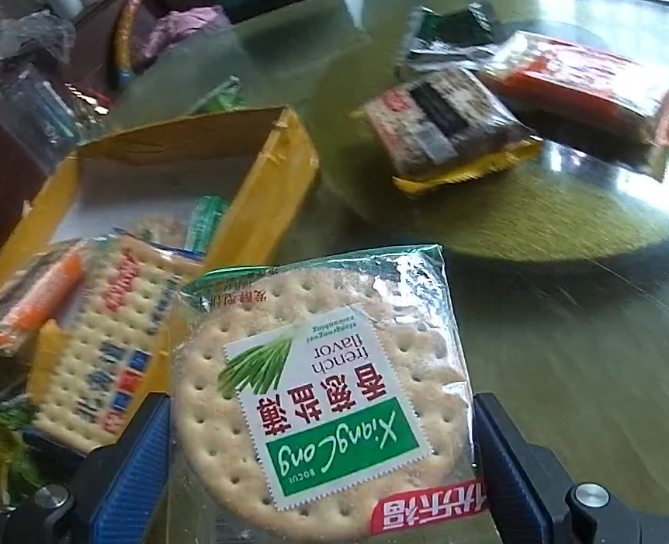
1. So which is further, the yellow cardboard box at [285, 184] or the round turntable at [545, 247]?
The yellow cardboard box
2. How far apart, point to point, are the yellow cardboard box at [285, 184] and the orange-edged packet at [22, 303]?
About 0.175 m
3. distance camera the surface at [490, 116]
About 0.226 m
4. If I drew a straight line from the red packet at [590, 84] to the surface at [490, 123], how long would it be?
About 0.064 m
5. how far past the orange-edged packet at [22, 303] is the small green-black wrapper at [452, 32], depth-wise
About 0.056 m
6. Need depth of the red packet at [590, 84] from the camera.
About 0.215 m
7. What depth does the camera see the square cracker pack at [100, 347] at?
About 0.196 m
